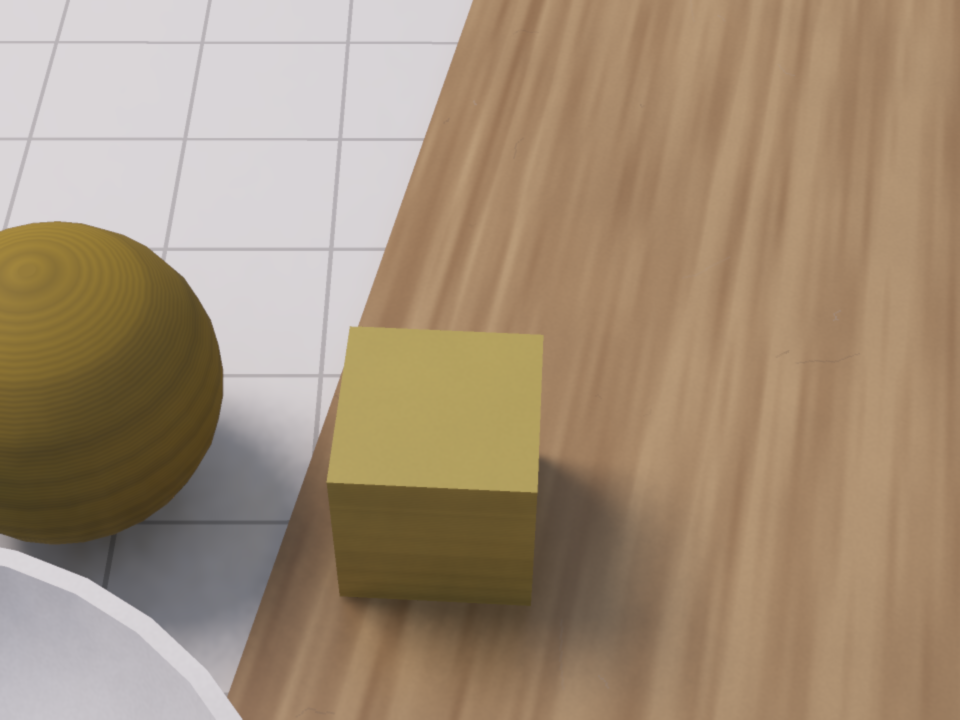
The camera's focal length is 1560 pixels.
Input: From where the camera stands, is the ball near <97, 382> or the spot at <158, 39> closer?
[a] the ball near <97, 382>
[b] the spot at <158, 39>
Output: a
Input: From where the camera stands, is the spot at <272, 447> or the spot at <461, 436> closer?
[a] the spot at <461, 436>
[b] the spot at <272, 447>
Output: a
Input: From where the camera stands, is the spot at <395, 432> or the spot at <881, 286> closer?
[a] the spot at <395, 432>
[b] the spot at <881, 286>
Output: a
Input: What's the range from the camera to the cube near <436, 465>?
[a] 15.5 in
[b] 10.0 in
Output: b
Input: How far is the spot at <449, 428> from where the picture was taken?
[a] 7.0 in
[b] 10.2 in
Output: b
